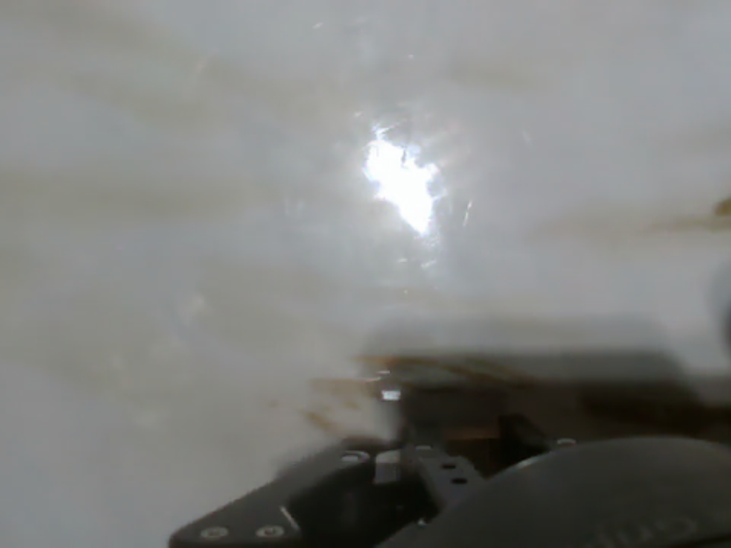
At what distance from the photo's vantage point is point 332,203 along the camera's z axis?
227 mm

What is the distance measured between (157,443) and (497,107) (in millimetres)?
157

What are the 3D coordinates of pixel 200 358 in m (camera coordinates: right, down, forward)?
(-0.055, 0.028, 0.227)

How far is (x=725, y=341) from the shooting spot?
0.220 metres

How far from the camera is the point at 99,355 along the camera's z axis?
0.229 meters

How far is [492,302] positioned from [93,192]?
137mm

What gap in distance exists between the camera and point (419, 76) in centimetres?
22.6

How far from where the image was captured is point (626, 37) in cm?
22.3

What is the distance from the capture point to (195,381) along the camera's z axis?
22.7cm

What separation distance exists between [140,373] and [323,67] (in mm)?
118

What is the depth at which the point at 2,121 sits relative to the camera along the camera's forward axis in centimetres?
23.2

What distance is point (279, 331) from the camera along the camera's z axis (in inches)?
8.92

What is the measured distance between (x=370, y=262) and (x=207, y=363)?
0.208ft

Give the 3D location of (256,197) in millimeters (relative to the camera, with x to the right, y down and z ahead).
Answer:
(-36, -26, 228)

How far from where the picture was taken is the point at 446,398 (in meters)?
0.224

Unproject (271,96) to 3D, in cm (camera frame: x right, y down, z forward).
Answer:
(-3.1, -5.9, 22.8)

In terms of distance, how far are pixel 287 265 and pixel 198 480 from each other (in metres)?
0.077

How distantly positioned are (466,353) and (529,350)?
20mm
